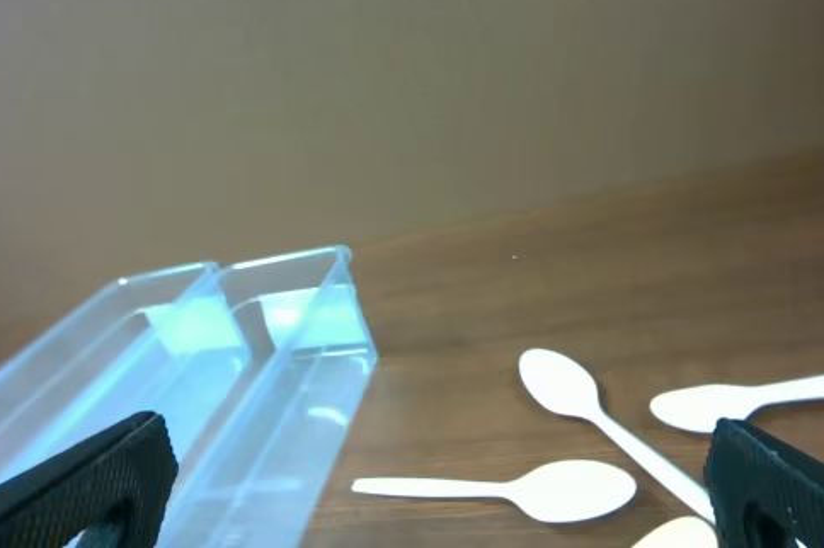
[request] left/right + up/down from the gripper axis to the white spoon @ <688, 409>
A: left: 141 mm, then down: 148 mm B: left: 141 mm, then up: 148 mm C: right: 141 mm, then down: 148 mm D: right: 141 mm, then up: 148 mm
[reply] C
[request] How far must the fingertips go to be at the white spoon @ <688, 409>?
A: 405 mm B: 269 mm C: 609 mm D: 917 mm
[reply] B
